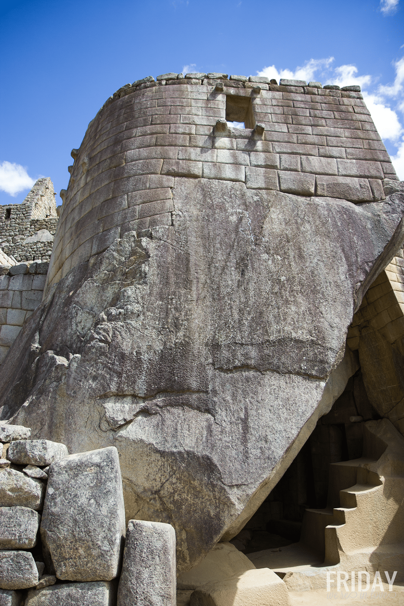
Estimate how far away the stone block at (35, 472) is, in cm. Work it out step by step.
Opposite edges: (22, 470), (47, 474)
True size ≈ 15.4 cm
Apparent size = √((47 − 22)² + (474 − 470)²) = 25 px
Focal length ≈ 380 px
Distance from the camera = focal length × true size ÷ apparent size = 380 × 15.4 ÷ 25 = 234.1 cm
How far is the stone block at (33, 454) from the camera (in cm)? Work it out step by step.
Opposite edges: (7, 452), (68, 452)
True size ≈ 37.9 cm
Apparent size = 68 − 7 = 61 px
Distance from the camera = focal length × true size ÷ apparent size = 380 × 37.9 ÷ 61 = 236.1 cm
